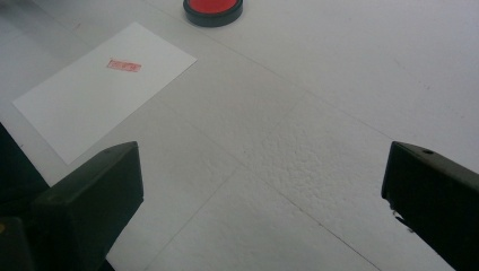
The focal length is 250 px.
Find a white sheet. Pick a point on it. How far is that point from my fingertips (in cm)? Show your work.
Where the fingertips would meet: at (258, 154), depth: about 11.2 cm
White sheet: at (102, 85), depth: about 23.8 cm
Ahead = object depth - fingertip depth = 23.8 - 11.2 = 12.6 cm
Right of the fingertips: about -14.2 cm
Down from the fingertips: about -5.8 cm
Distance = sqrt(ahead^2 + right^2 + down^2) = sqrt(12.6^2 + (-14.2)^2 + (-5.8)^2) = 19.9 cm
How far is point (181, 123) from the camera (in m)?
0.211
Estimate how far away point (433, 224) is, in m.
0.071
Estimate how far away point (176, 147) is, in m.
0.200
